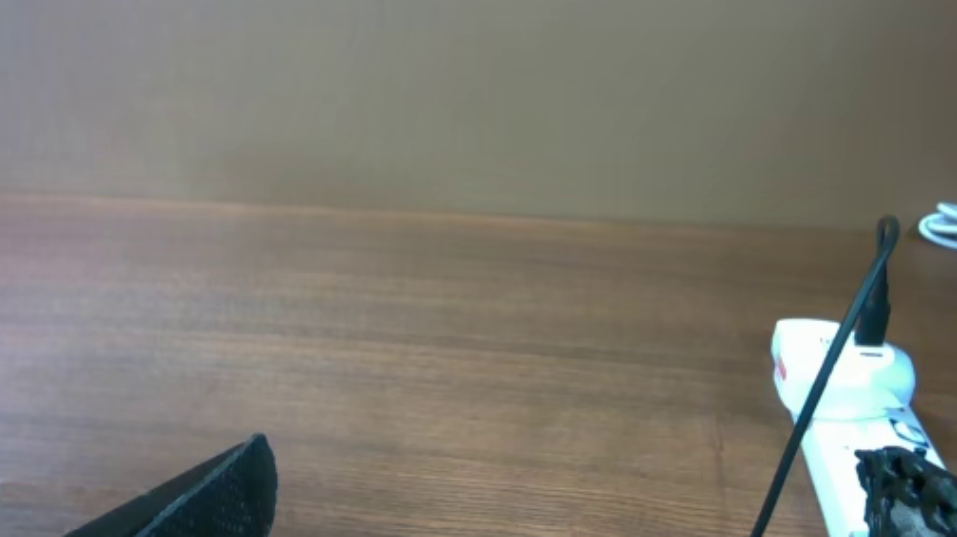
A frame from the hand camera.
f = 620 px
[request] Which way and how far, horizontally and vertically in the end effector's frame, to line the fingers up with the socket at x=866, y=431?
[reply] Right: 15.3 cm, then down: 15.0 cm
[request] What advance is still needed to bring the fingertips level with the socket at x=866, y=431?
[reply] 18.2 cm
